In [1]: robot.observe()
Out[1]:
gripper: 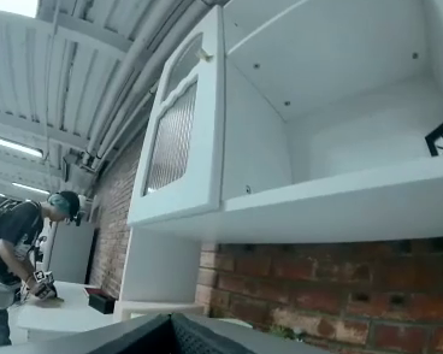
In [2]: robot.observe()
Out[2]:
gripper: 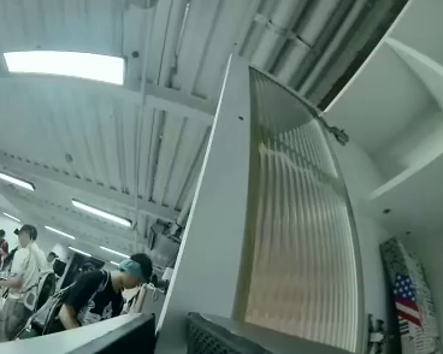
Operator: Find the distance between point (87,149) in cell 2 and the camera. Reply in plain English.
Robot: 83.6 in or so.
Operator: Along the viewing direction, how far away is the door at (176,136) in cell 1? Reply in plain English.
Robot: About 14.4 in.
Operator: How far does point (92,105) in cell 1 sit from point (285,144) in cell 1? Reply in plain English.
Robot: Somewhere around 97.6 in.
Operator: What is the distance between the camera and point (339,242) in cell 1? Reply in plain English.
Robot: It's about 14.5 in away.
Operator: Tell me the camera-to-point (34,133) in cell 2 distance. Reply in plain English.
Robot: The depth is 74.9 in.
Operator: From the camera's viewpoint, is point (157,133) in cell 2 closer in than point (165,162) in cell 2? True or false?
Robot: true
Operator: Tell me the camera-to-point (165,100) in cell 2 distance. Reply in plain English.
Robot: I'd estimate 55.3 in.
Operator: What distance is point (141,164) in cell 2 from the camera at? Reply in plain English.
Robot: It's roughly 88.6 in from the lens.
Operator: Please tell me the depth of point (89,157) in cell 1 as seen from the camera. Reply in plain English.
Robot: Depth: 92.5 in.
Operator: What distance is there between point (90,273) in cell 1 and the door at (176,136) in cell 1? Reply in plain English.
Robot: I'd say 92.0 in.
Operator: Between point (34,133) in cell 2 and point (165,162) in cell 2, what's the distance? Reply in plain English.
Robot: It's about 85.4 in.
